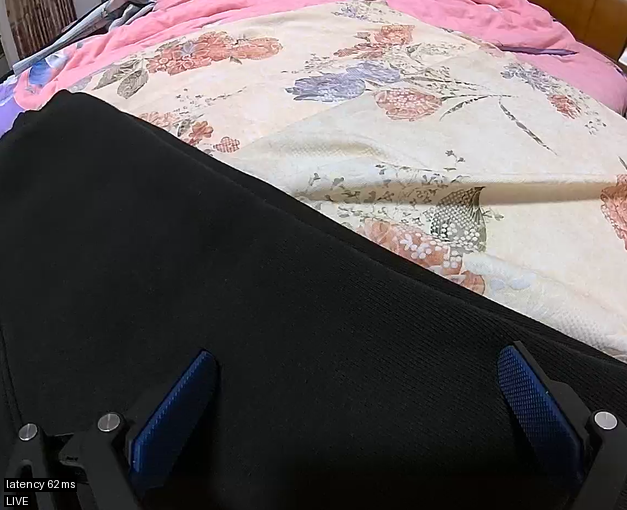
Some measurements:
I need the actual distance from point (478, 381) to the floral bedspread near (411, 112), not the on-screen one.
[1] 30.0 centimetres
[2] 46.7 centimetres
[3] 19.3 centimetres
[3] 19.3 centimetres
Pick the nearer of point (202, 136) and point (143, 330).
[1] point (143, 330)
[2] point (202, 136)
[1] point (143, 330)
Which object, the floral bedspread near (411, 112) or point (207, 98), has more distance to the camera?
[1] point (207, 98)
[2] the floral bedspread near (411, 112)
[1] point (207, 98)
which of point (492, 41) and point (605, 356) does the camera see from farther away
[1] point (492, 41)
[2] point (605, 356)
[1] point (492, 41)
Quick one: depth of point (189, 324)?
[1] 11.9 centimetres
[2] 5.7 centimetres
[1] 11.9 centimetres
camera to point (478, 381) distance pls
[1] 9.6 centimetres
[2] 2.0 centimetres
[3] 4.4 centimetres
[1] 9.6 centimetres
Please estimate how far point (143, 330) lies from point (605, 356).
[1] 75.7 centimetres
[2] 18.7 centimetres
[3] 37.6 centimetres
[2] 18.7 centimetres
